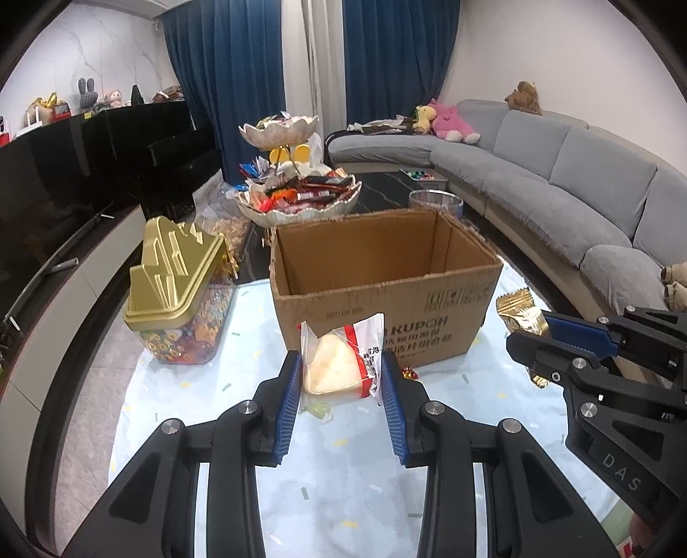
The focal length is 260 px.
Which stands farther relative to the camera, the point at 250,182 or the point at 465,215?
the point at 465,215

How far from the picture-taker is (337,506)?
0.644 feet

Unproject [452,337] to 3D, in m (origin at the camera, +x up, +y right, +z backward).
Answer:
(-0.054, 0.133, -0.291)

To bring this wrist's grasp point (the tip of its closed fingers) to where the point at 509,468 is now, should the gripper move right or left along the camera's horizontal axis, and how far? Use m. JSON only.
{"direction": "right", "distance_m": 0.045}

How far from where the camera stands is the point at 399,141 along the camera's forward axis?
171.5 centimetres

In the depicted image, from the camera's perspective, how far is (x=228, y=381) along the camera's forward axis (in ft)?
1.035

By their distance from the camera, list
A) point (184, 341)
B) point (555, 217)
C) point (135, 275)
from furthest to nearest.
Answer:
point (555, 217), point (184, 341), point (135, 275)

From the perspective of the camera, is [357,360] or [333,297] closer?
[357,360]

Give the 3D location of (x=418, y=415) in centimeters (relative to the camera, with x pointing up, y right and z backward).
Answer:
(-4.0, 2.5, -7.6)

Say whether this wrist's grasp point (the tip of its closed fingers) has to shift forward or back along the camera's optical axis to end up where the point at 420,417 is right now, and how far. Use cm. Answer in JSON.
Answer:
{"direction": "back", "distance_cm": 5.6}

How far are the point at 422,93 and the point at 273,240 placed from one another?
109.66 inches

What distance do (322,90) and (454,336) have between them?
2614 millimetres

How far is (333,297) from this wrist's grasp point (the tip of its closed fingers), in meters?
0.090

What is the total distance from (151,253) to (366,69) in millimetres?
2652

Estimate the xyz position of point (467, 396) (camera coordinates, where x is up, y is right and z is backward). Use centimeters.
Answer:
(-12.9, 15.6, -27.8)

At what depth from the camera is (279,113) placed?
200.1 cm

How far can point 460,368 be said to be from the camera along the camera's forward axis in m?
0.312

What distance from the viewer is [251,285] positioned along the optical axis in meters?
0.474

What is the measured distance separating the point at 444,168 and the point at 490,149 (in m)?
0.661

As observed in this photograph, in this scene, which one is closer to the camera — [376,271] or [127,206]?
[376,271]

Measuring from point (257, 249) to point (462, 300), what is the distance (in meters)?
0.474

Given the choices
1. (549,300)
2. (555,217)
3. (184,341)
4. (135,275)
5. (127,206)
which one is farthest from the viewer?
(127,206)

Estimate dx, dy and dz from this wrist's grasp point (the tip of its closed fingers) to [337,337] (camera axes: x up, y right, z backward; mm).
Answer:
(13, -1, 4)

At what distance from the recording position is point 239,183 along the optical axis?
235.1 centimetres

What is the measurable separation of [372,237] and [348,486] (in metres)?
0.305

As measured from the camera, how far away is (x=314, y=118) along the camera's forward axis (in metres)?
0.518

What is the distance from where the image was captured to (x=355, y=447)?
9.74 inches
